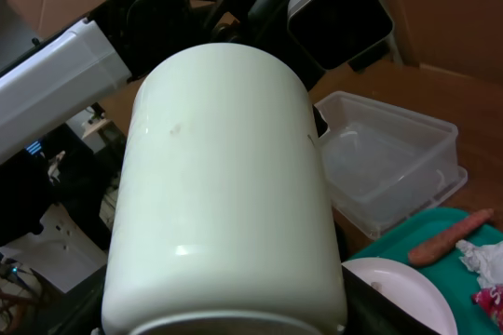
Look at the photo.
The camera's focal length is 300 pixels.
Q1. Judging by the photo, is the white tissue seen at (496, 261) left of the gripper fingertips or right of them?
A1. Right

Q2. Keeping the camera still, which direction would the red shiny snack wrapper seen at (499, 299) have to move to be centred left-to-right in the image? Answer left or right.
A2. Left

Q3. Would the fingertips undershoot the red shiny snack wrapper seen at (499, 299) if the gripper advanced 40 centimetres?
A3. No

